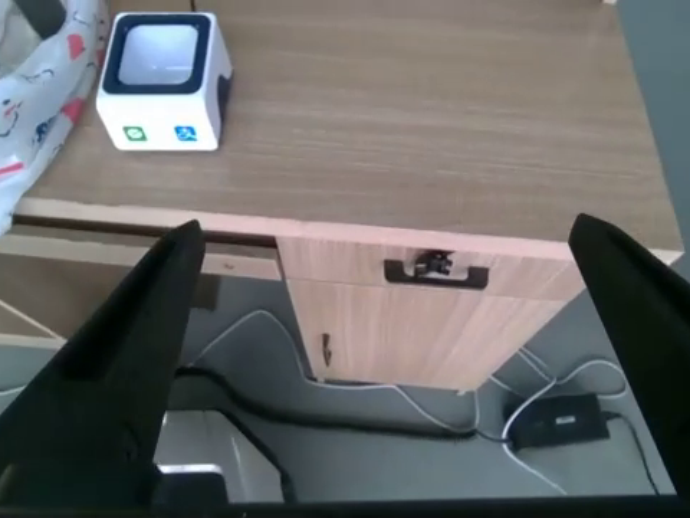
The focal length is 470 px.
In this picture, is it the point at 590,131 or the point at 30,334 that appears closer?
the point at 590,131

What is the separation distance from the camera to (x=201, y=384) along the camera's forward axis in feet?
3.401

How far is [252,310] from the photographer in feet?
3.709

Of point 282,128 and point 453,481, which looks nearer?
point 282,128

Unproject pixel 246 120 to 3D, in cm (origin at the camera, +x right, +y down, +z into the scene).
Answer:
(-9.6, -13.6, 45.9)

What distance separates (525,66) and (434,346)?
39.6 centimetres

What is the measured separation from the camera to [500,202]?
41.4 centimetres

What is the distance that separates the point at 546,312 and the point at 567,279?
0.104 m

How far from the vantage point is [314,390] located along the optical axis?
1.033 meters

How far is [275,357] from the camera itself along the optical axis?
3.513 feet

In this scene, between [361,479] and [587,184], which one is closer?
[587,184]

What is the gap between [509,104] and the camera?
0.472m

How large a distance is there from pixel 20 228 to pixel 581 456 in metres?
1.057

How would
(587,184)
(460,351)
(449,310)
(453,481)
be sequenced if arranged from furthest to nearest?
1. (453,481)
2. (460,351)
3. (449,310)
4. (587,184)

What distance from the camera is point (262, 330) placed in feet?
3.617

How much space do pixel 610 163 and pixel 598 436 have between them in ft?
2.356

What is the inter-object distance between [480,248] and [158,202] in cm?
28.6

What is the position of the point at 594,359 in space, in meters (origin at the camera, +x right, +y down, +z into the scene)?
(0.578, 0.232, 1.081)

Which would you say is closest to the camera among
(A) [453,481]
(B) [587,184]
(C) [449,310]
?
(B) [587,184]

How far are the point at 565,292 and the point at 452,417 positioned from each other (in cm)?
57.3

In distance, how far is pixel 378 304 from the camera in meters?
0.579

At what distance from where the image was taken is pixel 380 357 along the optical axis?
30.30 inches

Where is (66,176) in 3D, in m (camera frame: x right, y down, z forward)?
(-0.251, -0.075, 0.424)
